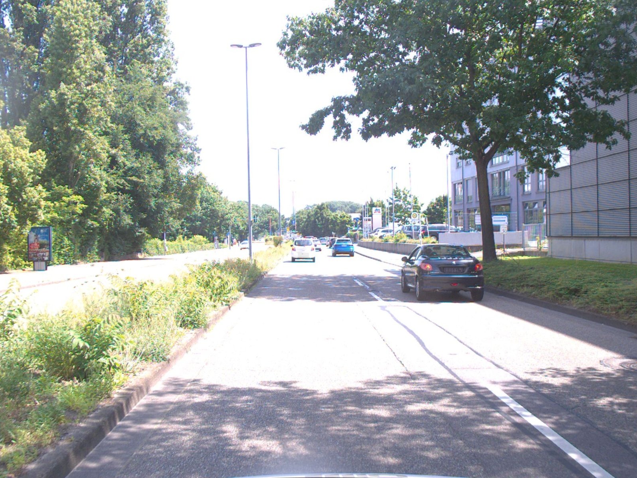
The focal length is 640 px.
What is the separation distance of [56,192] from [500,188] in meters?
43.9

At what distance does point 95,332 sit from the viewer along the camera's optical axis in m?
6.28

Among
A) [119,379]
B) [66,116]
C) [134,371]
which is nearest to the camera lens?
[119,379]

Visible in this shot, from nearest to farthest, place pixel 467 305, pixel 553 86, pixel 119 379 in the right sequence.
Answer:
pixel 119 379
pixel 467 305
pixel 553 86

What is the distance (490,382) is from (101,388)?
394 centimetres

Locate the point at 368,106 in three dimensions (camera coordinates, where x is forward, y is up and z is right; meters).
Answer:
(18.57, 3.64, 1.45)

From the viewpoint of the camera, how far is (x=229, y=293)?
14298 millimetres

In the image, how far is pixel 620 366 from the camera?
7.74 meters

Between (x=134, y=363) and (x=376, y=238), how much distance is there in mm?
72199

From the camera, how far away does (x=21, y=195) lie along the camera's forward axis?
32797 mm

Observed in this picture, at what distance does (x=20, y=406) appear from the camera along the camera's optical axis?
4952 mm

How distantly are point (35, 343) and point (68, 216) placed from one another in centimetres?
3738

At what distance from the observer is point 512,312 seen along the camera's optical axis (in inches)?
530

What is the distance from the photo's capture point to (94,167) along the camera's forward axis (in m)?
45.7

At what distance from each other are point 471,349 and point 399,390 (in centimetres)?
271

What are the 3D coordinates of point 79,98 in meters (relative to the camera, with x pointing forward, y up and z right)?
(41.64, 8.63, -15.47)

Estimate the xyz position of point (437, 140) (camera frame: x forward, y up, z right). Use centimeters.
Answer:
(2209, 323, 411)

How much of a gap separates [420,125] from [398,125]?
37.4 inches

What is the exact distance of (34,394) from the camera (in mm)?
5419

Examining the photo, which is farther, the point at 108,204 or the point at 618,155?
the point at 108,204

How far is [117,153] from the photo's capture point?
145 feet

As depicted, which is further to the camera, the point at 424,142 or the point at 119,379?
the point at 424,142

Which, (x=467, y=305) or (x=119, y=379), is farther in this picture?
(x=467, y=305)
